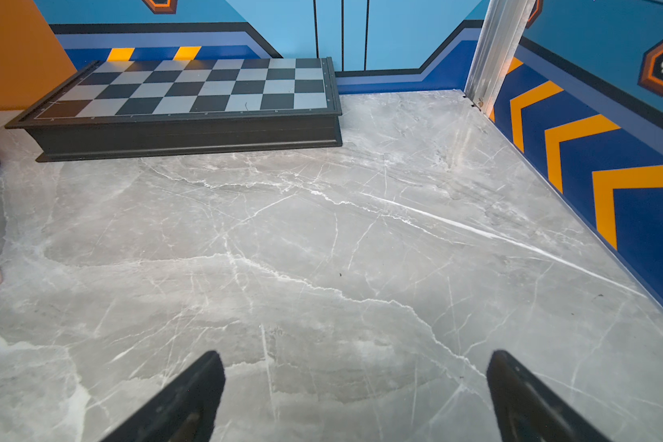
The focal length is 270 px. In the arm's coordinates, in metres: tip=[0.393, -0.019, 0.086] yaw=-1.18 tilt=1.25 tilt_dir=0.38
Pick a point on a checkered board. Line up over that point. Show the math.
Checkered board: at (169, 87)
Where the gripper would land: (353, 414)
Gap right in the picture ~ -0.218 m
Gap up in the picture ~ 0.283 m
Picture right, in the arm's axes = (cos(yaw), sin(yaw)) = (cos(-1.18), sin(-1.18)) = (0.381, -0.925)
Picture up, in the arm's axes = (-sin(yaw), cos(yaw)) = (0.925, 0.381)
Move = gap right * picture right + gap up * picture up = -0.218 * (0.381, -0.925) + 0.283 * (0.925, 0.381) = (0.179, 0.309) m
Goal = tip + move = (0.393, -0.019) + (0.179, 0.309) = (0.572, 0.290) m
Distance to move = sqrt(0.179**2 + 0.309**2) = 0.357 m
Lined up already (within 0.02 m)? 0.357 >= 0.02, so no
